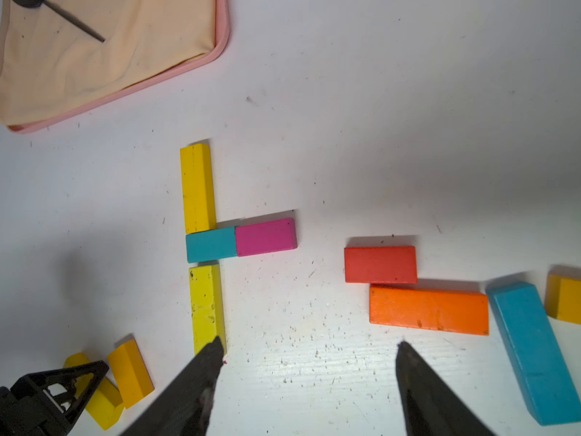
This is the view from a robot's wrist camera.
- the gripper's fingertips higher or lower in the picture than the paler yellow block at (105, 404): higher
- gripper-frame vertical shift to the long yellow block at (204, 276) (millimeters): 78 down
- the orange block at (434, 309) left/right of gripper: right
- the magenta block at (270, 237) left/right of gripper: left
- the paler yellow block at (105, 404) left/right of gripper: left
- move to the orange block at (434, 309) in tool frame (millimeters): 107 right / 64 down / 85 forward
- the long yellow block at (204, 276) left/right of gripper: left
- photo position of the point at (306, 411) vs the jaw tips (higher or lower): lower
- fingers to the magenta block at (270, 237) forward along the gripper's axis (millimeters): 142
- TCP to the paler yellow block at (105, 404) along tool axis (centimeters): 9.5
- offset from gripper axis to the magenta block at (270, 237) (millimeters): 32 left / 35 down
